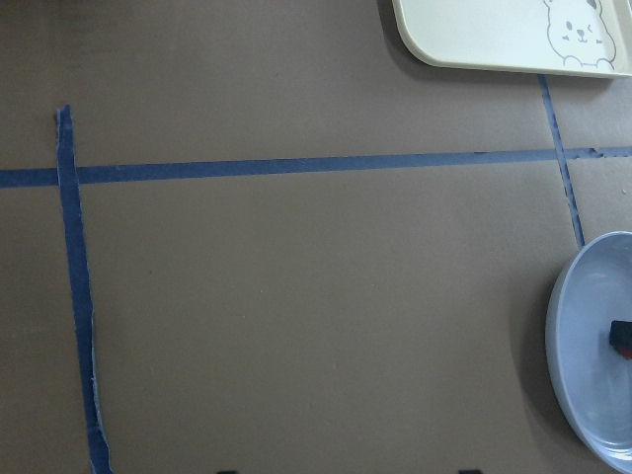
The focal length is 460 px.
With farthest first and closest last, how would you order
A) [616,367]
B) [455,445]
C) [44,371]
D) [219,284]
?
[616,367]
[455,445]
[219,284]
[44,371]

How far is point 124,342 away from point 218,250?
0.07m

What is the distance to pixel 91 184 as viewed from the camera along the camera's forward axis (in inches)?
10.08

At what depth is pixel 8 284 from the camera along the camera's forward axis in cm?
23.2

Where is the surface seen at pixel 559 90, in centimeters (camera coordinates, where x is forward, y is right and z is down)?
(43.5, 23.1, -14.2)

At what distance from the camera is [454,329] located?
1.112 ft

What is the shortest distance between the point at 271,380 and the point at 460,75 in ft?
0.95

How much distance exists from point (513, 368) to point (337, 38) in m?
0.28

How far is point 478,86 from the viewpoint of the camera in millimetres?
392

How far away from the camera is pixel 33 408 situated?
22.7cm

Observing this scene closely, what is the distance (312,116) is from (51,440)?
246 mm

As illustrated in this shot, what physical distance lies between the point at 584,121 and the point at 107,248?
0.43 meters

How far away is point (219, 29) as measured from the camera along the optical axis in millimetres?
303

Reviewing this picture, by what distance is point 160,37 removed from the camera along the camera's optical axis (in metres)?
0.29

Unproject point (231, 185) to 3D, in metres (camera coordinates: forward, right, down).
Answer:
(0.289, -0.053, -0.034)

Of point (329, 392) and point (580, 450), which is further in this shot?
point (580, 450)

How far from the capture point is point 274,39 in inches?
12.55

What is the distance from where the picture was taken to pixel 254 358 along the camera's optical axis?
276 millimetres

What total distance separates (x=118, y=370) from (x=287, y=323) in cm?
10.0

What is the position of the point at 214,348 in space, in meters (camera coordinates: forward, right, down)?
(0.268, -0.059, 0.063)

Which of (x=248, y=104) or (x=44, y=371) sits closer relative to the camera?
(x=44, y=371)

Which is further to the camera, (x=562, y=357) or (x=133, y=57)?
(x=562, y=357)

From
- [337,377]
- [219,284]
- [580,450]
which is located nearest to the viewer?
[219,284]
